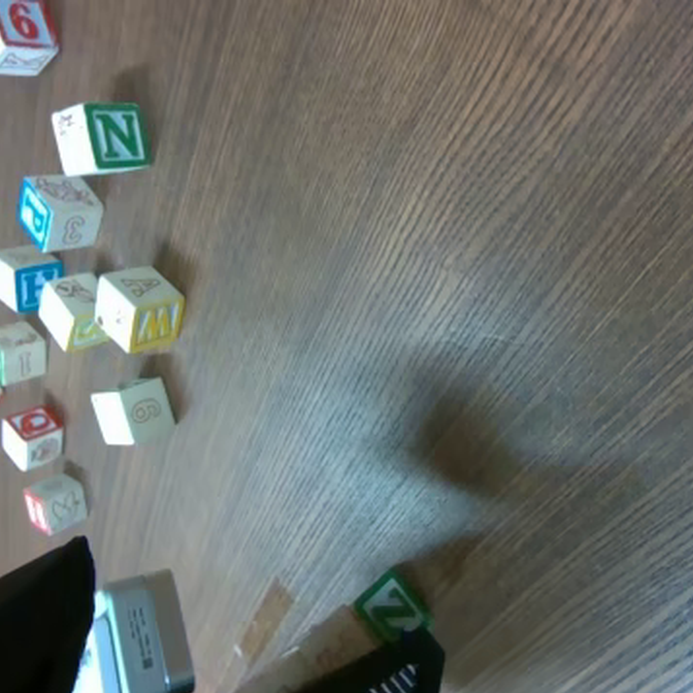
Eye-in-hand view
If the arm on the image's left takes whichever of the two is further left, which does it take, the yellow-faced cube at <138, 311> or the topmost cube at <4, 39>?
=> The topmost cube
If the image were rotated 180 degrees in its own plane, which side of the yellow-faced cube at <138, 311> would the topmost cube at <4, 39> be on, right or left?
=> Right
